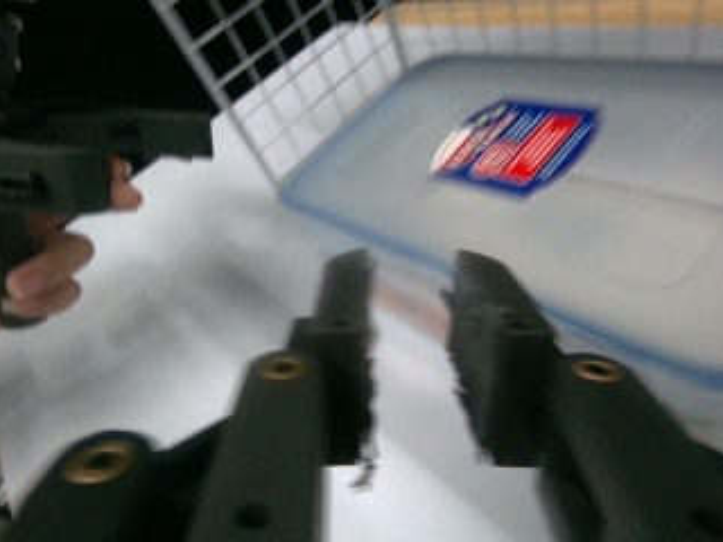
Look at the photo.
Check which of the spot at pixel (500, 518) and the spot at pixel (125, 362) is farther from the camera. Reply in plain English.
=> The spot at pixel (125, 362) is further away.
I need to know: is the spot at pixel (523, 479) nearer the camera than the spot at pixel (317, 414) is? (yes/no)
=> No.
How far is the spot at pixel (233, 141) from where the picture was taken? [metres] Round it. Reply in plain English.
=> 0.48 metres or so.
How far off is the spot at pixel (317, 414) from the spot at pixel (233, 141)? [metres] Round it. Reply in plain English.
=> Approximately 0.46 metres.
